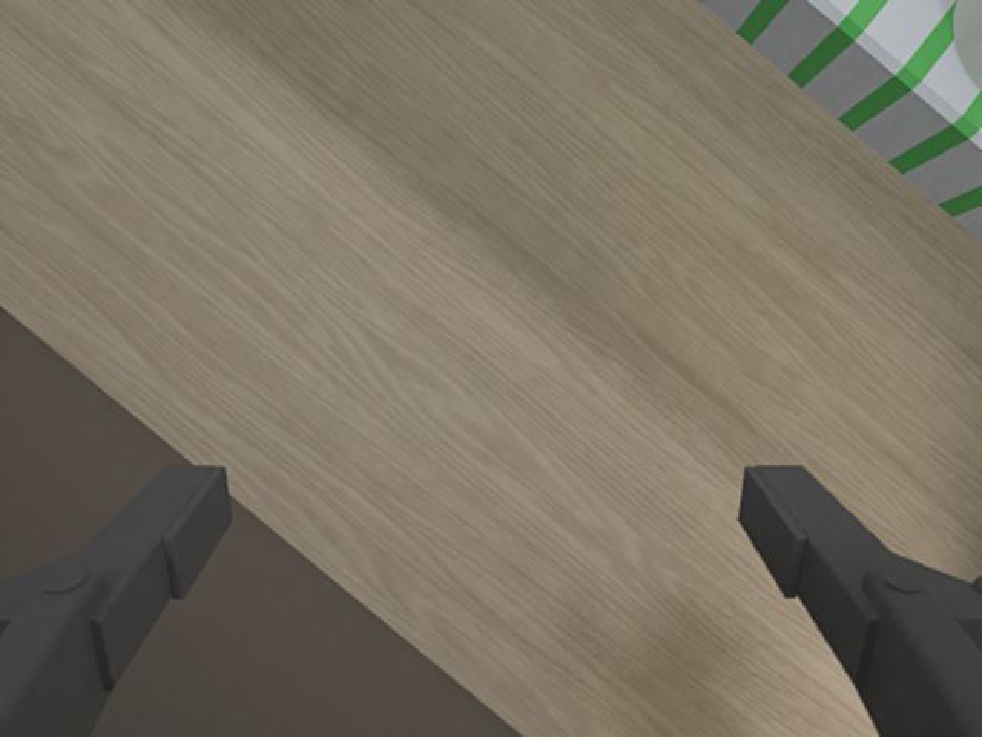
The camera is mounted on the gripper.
**Question:** How far does the hand have to reach forward to get level with pixel (301, 723)? Answer in mm. Leave out the unit.
**Answer:** 240

**Question:** What offset, measured in the gripper's frame, separates the fingertips from pixel (198, 604)? Answer in mm. Leave out the unit. Positive means right and down and forward.
**Answer:** -196, 256, 302

**Question:** What is the two-direction offset between the gripper axis and pixel (263, 690)? Answer in mm. Leave out the unit. Positive means right and down.
**Answer:** -139, 279

**Question:** Using the camera on my hand, how far up or down is pixel (301, 723) from where I point? Answer in mm. Leave out the unit. Use signs: + is down.
**Answer:** 297

**Question:** What advance is still needed to bring the fingertips level with pixel (263, 690)? Answer in mm. Leave out the unit.
**Answer:** 249

